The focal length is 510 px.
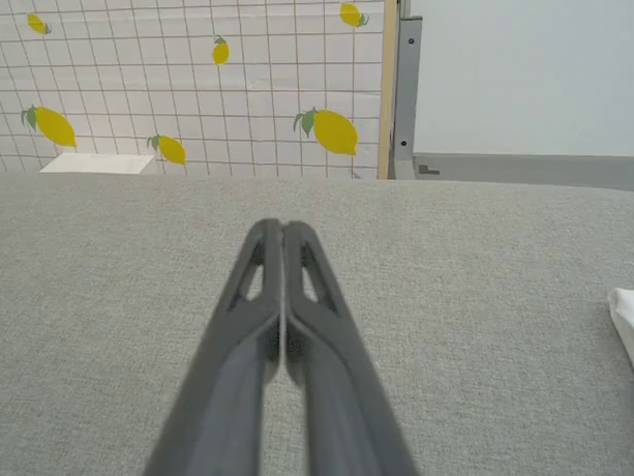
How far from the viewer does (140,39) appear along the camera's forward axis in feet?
2.758

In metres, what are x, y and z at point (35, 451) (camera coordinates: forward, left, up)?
(0.229, 0.128, -0.098)

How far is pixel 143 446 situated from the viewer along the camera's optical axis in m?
0.233

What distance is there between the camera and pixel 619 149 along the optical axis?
1041 mm

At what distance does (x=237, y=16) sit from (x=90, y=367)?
2.249ft

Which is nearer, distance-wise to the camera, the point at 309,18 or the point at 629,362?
the point at 629,362

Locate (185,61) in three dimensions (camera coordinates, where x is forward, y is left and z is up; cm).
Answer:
(85.4, 23.1, 31.0)

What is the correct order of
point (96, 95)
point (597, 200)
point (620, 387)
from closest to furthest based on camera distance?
1. point (620, 387)
2. point (597, 200)
3. point (96, 95)

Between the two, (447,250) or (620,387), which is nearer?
(620,387)

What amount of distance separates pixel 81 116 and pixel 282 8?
1.503ft

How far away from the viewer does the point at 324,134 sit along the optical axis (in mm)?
901

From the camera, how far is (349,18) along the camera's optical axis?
0.783m

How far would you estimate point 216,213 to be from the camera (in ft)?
1.294

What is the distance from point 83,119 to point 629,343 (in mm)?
948

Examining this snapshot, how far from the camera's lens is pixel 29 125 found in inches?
38.13

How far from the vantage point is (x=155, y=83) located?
0.885 metres

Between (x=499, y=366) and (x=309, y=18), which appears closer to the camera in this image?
(x=499, y=366)

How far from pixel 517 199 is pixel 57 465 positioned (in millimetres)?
376

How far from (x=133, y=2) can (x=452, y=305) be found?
2.489 feet

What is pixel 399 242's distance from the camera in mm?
373

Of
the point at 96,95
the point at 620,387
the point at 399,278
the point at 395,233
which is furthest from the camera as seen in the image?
the point at 96,95

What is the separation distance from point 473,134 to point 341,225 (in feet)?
2.483

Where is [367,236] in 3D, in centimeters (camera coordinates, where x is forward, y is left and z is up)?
(37.8, -3.6, 0.2)
